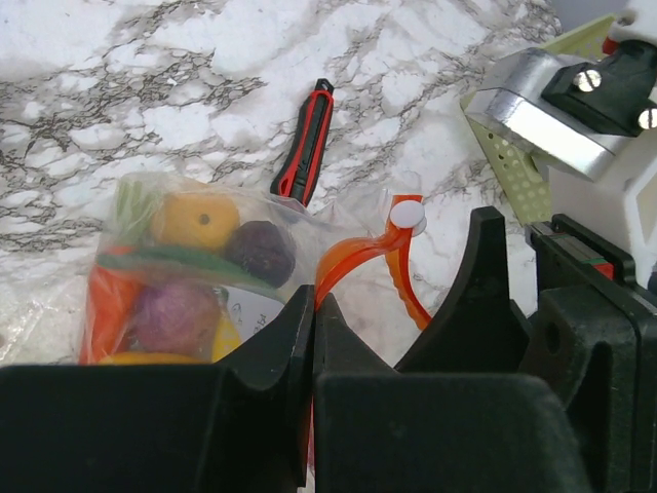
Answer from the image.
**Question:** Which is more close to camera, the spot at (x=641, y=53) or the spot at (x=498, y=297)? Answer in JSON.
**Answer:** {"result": "spot at (x=641, y=53)"}

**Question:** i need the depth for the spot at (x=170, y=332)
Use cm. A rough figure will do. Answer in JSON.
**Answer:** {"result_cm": 27}

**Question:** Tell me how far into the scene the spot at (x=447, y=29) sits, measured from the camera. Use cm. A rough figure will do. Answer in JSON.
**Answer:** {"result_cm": 54}

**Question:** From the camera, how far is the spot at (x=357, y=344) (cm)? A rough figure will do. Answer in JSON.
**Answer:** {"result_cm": 9}

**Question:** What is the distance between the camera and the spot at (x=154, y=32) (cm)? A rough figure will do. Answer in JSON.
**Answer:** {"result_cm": 37}

